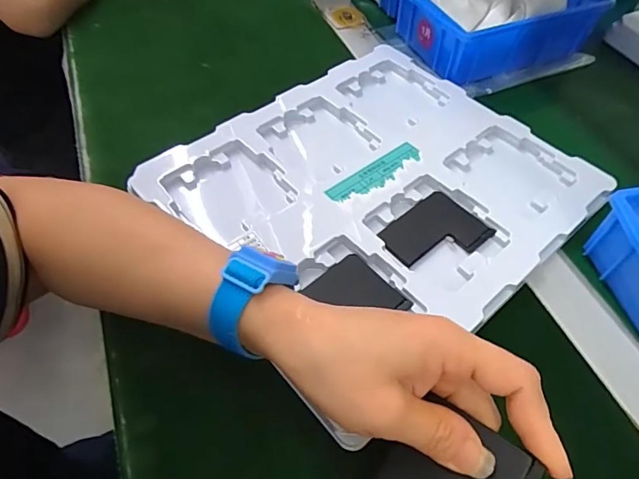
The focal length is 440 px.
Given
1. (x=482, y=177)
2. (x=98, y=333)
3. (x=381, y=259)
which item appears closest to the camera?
(x=381, y=259)

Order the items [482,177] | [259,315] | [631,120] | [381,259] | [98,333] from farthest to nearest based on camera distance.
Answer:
[98,333]
[631,120]
[482,177]
[381,259]
[259,315]

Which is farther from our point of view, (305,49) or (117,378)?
(305,49)

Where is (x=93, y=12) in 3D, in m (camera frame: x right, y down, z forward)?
(-0.274, -0.275, 0.539)

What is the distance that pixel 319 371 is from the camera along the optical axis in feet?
0.646

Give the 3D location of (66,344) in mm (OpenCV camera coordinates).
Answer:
(-585, 243, 1029)

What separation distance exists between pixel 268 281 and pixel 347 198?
16.3cm

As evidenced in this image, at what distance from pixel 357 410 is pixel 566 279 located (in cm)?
23.7

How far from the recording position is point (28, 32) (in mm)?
510

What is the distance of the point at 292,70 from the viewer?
50.9 centimetres

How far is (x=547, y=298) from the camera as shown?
331 mm

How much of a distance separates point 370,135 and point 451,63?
0.429 feet

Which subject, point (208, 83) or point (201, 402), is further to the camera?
point (208, 83)

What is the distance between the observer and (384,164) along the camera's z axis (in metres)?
0.390

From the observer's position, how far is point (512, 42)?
46.1 cm

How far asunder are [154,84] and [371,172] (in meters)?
0.272

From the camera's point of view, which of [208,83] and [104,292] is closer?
[104,292]

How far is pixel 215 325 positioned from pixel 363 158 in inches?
8.99

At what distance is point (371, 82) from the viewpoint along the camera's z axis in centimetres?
47.5

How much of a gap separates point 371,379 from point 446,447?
0.153ft

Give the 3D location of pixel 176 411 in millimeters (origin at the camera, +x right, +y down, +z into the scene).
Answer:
(-89, 107, 276)

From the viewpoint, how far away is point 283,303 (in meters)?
0.221

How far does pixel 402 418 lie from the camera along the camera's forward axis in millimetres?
188
